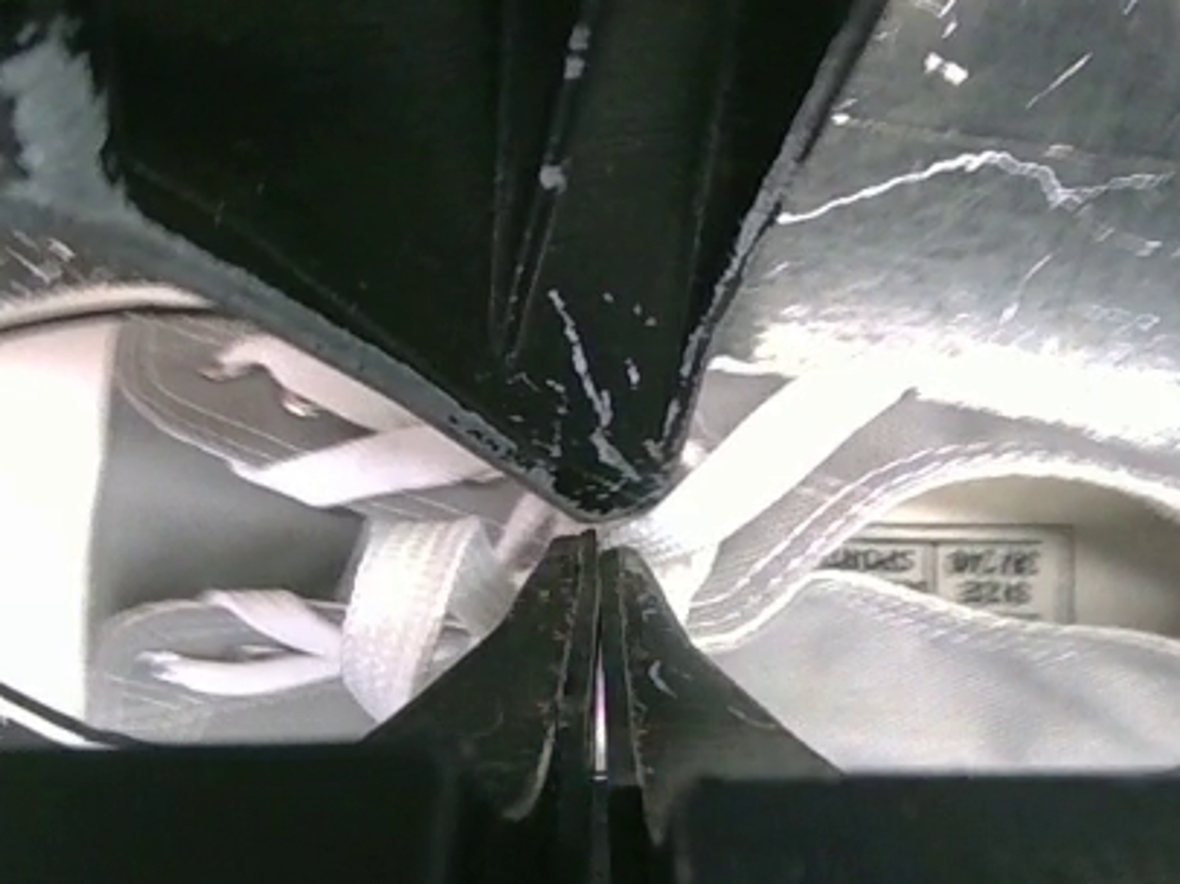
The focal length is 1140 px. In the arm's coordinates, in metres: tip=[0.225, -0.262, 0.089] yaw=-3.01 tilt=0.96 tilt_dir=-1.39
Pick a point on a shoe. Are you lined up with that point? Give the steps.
Shoe: at (111, 504)
Where the gripper would land if lowered vertically: (634, 558)
Gap right in the picture ≈ -0.086 m
Gap up in the picture ≈ 0.008 m
Picture right, in the arm's axes = (cos(yaw), sin(yaw)) = (cos(-3.01), sin(-3.01)) = (-0.991, -0.131)
Picture up, in the arm's axes = (-sin(yaw), cos(yaw)) = (0.131, -0.991)
Move = gap right × picture right + gap up × picture up = -0.086 × (-0.991, -0.131) + 0.008 × (0.131, -0.991) = (0.086, 0.003) m
New position = tip + move = (0.225, -0.262) + (0.086, 0.003) = (0.311, -0.259) m
Distance to move = √(0.086² + 0.003²) = 0.086 m
Lined up (within 0.02 m)? 0.086 ≥ 0.02, so no
